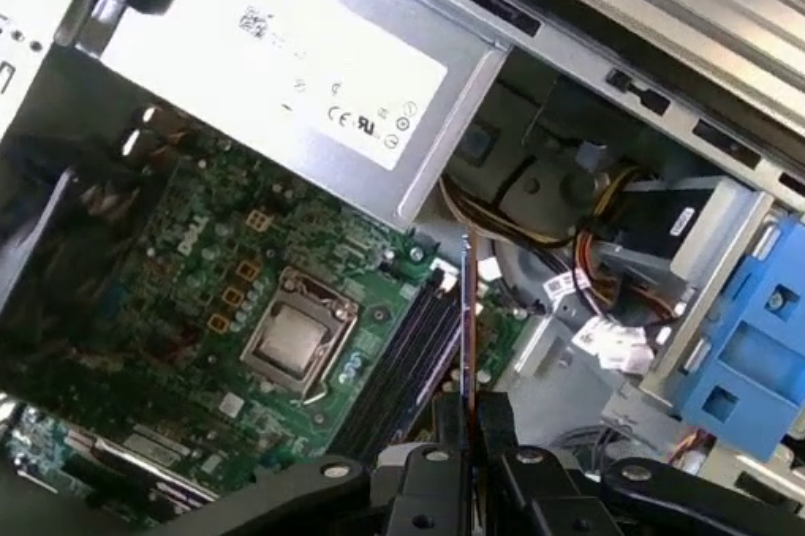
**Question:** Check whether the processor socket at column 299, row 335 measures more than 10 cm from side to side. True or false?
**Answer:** false

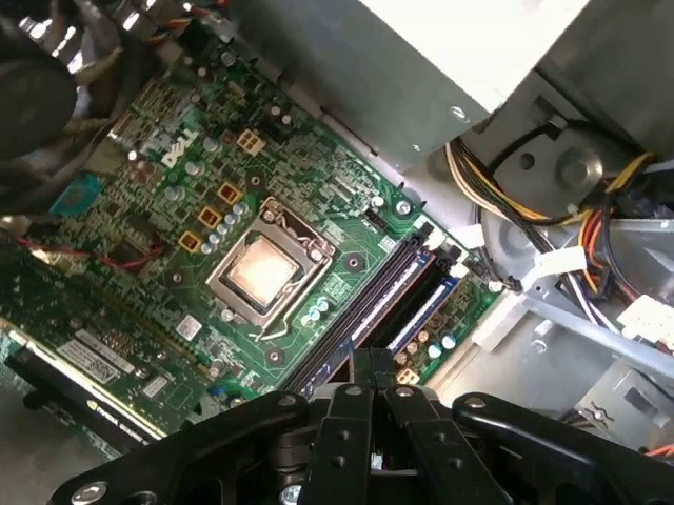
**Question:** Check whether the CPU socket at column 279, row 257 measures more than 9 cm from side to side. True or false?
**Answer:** false

